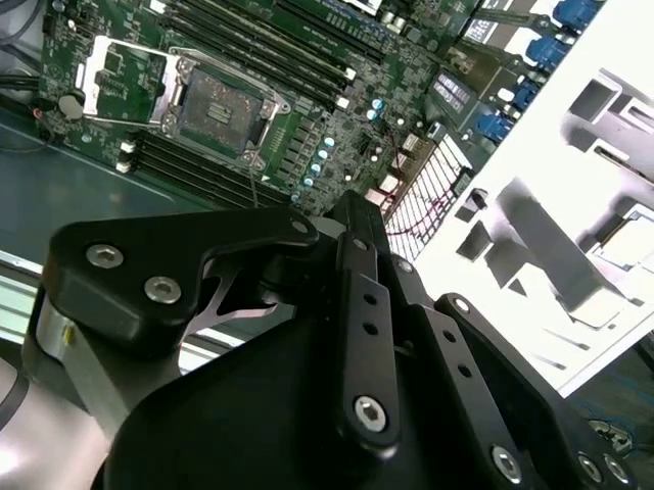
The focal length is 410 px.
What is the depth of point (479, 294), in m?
0.45
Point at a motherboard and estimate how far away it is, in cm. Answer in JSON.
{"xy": [228, 102], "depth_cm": 33.0}
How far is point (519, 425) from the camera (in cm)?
9.4
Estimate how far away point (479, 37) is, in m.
0.30
